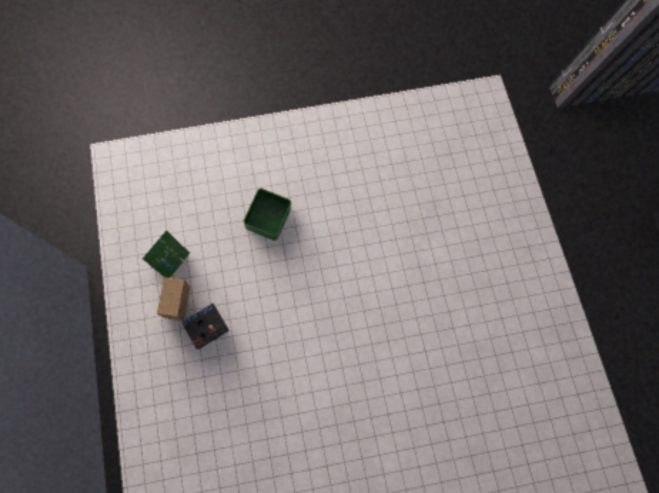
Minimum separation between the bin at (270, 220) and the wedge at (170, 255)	114 millimeters
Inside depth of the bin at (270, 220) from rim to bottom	31 millimeters
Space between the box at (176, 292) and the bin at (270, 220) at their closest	151 millimeters
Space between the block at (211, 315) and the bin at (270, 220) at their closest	157 millimeters
